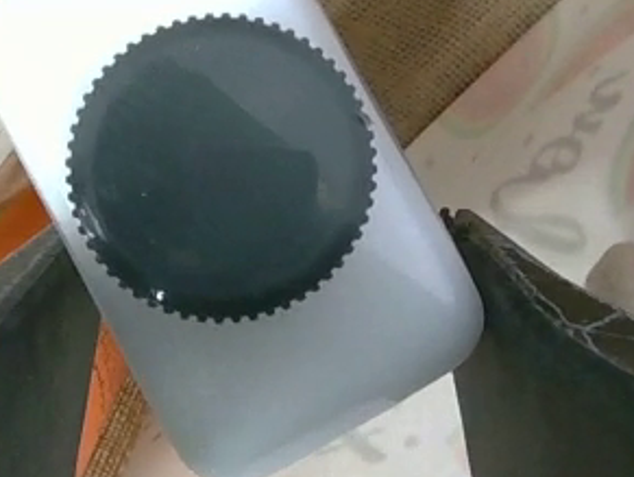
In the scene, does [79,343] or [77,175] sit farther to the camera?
[79,343]

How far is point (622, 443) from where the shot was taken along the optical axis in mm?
77

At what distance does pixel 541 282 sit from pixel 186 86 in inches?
2.03

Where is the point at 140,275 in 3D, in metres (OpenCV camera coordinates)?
(-0.022, 0.005, 0.108)

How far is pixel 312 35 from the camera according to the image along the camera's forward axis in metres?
0.112

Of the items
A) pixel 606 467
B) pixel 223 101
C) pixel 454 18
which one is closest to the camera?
pixel 606 467

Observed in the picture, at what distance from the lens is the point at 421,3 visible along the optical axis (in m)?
0.251

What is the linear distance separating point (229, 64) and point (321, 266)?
2.8cm

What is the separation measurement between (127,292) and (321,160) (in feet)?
0.103

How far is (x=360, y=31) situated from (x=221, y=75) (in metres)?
0.160

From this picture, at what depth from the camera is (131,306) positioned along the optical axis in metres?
0.115

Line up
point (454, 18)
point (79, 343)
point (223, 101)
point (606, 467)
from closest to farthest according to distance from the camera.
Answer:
point (606, 467) < point (223, 101) < point (79, 343) < point (454, 18)

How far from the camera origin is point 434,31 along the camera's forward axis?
25.4 centimetres

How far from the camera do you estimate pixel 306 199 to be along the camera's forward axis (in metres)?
0.107

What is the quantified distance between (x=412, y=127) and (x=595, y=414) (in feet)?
0.627

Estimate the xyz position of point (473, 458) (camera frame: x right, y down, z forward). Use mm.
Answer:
(23, 32, 131)

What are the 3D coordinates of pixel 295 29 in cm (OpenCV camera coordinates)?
(-0.3, -2.8, 11.2)

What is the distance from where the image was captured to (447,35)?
0.254 meters

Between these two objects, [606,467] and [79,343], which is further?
[79,343]

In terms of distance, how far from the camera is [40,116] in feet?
0.363

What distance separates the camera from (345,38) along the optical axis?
0.257 meters

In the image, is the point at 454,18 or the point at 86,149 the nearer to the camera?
the point at 86,149
